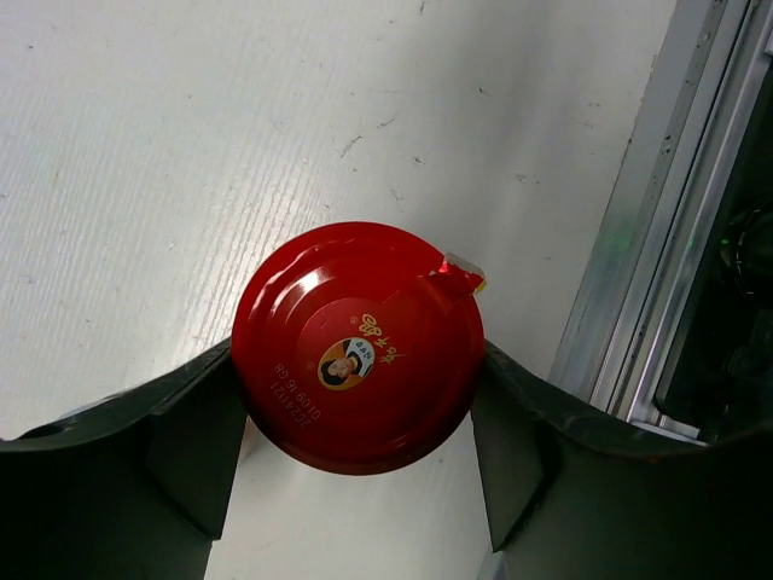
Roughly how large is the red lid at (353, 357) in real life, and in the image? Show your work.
Actual size ≈ 6.4 cm
Edges: (326, 468), (386, 226)
Size in pixels = √((386 − 326)² + (468 − 226)²) = 249 px
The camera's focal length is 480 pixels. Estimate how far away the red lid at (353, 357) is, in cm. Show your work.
Distance = focal length × actual size ÷ size in pixels = 480 × 6.4 ÷ 249 = 12.3 cm
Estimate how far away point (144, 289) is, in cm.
25.4
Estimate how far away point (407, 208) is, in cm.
25.4
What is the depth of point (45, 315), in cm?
25.4
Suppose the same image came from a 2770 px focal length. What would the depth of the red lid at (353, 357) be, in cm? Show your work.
Distance = focal length × actual size ÷ size in pixels = 2770 × 6.4 ÷ 249 = 71.2 cm
